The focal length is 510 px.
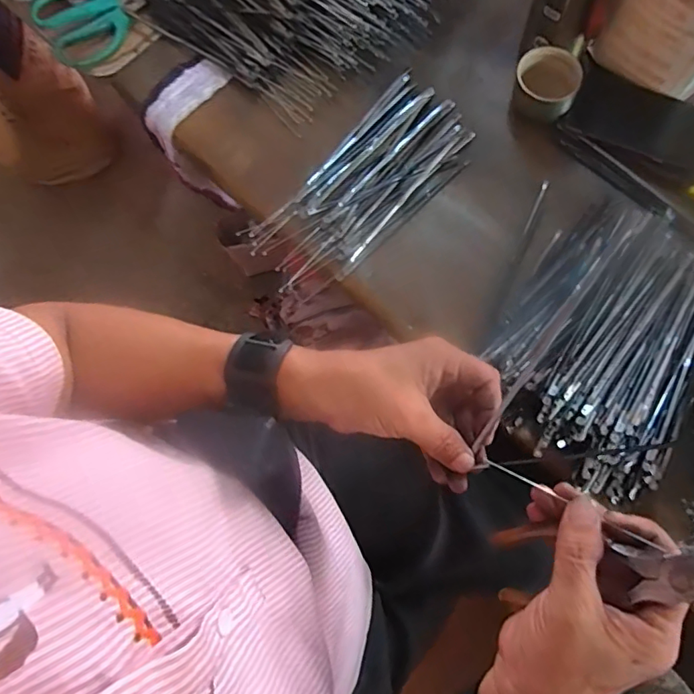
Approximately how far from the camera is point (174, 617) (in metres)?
0.238

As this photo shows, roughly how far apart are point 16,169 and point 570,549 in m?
1.452

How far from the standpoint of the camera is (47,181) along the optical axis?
4.226ft

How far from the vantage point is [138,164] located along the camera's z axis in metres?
1.256

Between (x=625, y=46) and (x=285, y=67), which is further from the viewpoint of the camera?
(x=285, y=67)

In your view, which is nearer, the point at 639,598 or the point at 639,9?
the point at 639,598

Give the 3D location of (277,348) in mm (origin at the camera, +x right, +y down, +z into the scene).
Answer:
(-42, 0, 331)

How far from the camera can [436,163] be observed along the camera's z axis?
0.509 meters

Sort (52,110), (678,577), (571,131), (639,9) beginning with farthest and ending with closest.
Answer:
(52,110), (571,131), (639,9), (678,577)

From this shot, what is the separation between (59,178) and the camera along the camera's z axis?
1.282 m

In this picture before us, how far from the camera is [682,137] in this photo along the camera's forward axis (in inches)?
19.10

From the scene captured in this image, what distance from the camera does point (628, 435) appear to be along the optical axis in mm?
390

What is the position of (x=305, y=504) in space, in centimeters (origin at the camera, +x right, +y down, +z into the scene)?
(-2.7, 11.0, 37.3)

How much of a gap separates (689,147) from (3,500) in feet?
2.013

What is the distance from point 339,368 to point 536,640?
0.589 ft

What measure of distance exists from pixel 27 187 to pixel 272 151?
1.040 m

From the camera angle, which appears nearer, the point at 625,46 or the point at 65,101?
the point at 625,46

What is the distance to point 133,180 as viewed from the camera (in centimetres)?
127.3

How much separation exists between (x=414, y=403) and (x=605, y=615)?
0.145 m

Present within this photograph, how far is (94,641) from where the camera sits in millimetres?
206

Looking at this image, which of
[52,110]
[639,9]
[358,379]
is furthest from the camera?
[52,110]

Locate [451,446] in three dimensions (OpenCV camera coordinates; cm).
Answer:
(6.6, 6.1, 31.5)

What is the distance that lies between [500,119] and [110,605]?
1.706 feet
